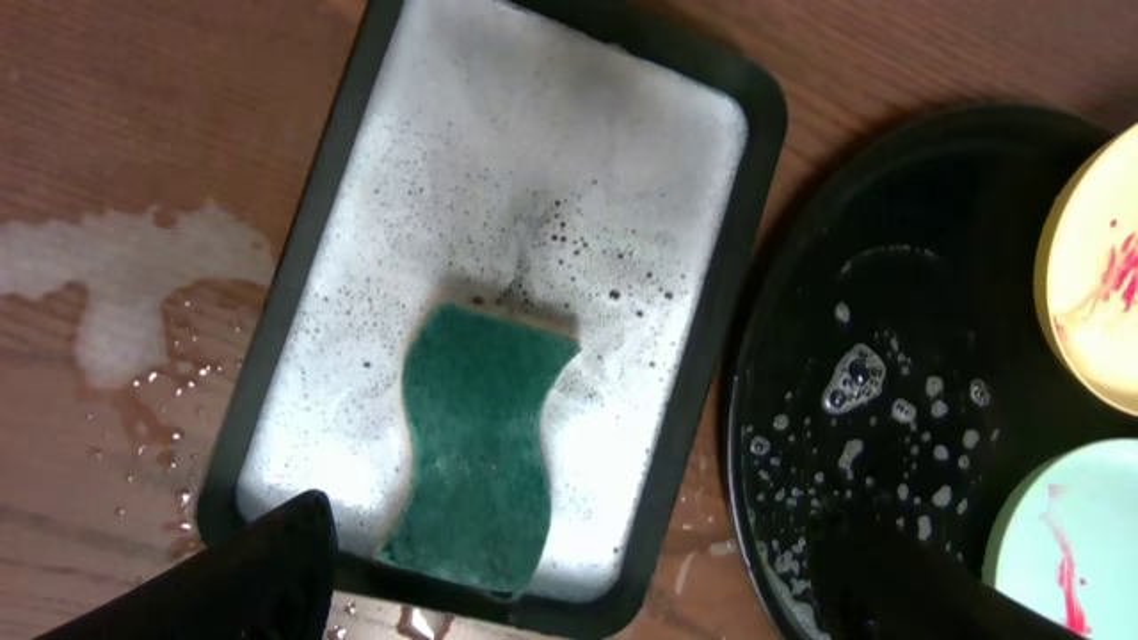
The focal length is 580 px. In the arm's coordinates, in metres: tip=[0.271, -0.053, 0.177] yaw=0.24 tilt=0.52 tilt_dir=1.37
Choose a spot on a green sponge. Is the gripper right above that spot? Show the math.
Green sponge: pixel (480, 443)
Spot straight below the gripper: (482, 401)
Error right in the picture ≈ 0.000 m
Error up in the picture ≈ -0.018 m
Picture right, in the arm's axes = (cos(yaw), sin(yaw)) = (cos(0.24), sin(0.24)) = (0.971, 0.238)
Picture up, in the arm's axes = (-sin(yaw), cos(yaw)) = (-0.238, 0.971)
Move = error right × picture right + error up × picture up = 0.000 × (0.971, 0.238) + (-0.018) × (-0.238, 0.971) = (0.004, -0.017) m
Target = tip + move = (0.271, -0.053) + (0.004, -0.017) = (0.275, -0.070) m
Length of the move = √(0.004² + (-0.017)²) = 0.017 m
Lined up (within 0.02 m)? 0.017 < 0.02, so yes
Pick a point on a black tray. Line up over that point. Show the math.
Black tray: pixel (802, 338)
Spot straight below the gripper: (482, 401)
Error right in the picture ≈ 0.171 m
Error up in the picture ≈ 0.027 m
Picture right, in the arm's axes = (cos(yaw), sin(yaw)) = (cos(0.24), sin(0.24)) = (0.971, 0.238)
Picture up, in the arm's axes = (-sin(yaw), cos(yaw)) = (-0.238, 0.971)
Move = error right × picture right + error up × picture up = 0.171 × (0.971, 0.238) + 0.027 × (-0.238, 0.971) = (0.160, 0.067) m
Target = tip + move = (0.271, -0.053) + (0.160, 0.067) = (0.431, 0.014) m
Length of the move = √(0.160² + 0.067²) = 0.173 m
Lined up before moving (within 0.02 m)? 0.173 ≥ 0.02, so no
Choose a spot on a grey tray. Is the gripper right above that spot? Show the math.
Grey tray: pixel (756, 169)
Spot straight below the gripper: (482, 401)
Error right in the picture ≈ 0.140 m
Error up in the picture ≈ 0.114 m
Picture right, in the arm's axes = (cos(yaw), sin(yaw)) = (cos(0.24), sin(0.24)) = (0.971, 0.238)
Picture up, in the arm's axes = (-sin(yaw), cos(yaw)) = (-0.238, 0.971)
Move = error right × picture right + error up × picture up = 0.140 × (0.971, 0.238) + 0.114 × (-0.238, 0.971) = (0.109, 0.144) m
Target = tip + move = (0.271, -0.053) + (0.109, 0.144) = (0.380, 0.091) m
Length of the move = √(0.109² + 0.144²) = 0.181 m
Lined up (within 0.02 m)? 0.181 ≥ 0.02, so no
